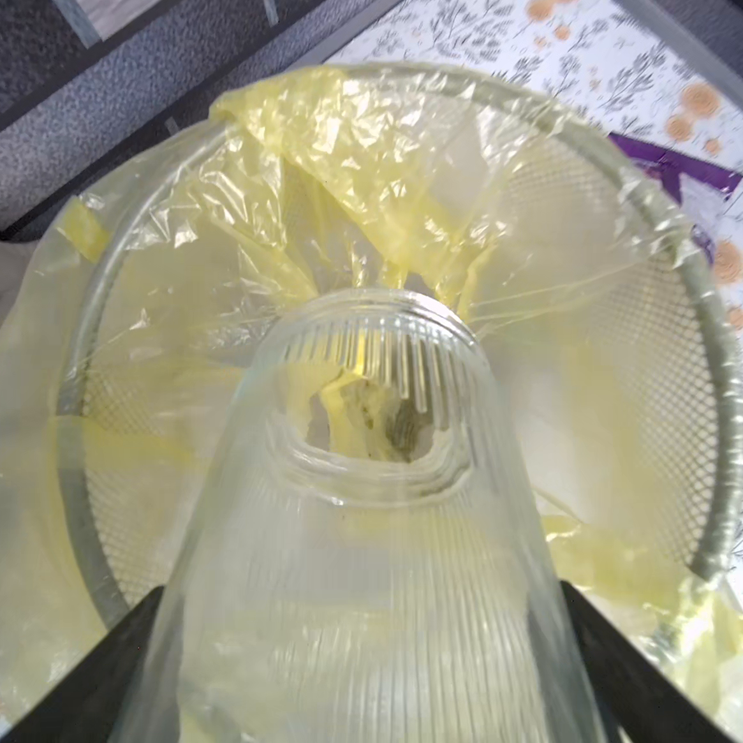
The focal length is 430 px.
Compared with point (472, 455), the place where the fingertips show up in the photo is lower.
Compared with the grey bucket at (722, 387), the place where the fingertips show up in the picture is lower.
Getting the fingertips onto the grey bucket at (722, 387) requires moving 12 cm to the right, 2 cm up and 6 cm forward.
